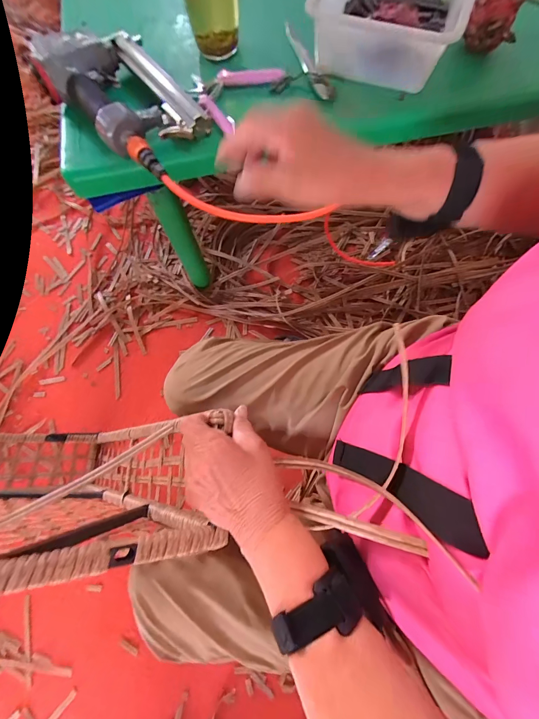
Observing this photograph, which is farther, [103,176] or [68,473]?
[68,473]

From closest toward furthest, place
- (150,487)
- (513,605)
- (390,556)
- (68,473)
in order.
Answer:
1. (513,605)
2. (390,556)
3. (150,487)
4. (68,473)

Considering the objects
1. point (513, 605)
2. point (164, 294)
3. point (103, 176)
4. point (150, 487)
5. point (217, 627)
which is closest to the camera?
point (513, 605)

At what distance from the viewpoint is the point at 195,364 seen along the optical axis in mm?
431

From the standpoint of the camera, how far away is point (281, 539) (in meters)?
0.256

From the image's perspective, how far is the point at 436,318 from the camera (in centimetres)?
39.4

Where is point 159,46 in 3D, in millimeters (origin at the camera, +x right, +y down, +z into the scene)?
(-206, -589, 583)

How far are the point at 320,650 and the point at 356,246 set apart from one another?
97.0cm

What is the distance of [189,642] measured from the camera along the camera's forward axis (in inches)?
12.80

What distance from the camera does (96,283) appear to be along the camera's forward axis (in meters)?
0.936

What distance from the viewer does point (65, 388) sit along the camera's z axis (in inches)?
33.51

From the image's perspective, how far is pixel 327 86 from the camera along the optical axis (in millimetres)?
463

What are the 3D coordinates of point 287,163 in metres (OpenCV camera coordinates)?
(0.015, -0.167, 0.264)

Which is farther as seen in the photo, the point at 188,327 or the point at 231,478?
the point at 188,327

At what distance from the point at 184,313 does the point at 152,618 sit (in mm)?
713

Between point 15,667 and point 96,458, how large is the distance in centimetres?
44.3

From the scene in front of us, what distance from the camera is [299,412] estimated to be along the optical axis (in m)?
0.385

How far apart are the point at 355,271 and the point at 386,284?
0.102 meters

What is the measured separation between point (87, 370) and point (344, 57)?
874 mm

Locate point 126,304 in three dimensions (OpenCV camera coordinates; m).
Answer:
(-0.420, -0.161, 0.912)

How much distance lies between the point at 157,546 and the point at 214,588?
0.104 m

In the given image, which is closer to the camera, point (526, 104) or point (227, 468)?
point (227, 468)

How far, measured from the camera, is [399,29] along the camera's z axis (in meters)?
0.395
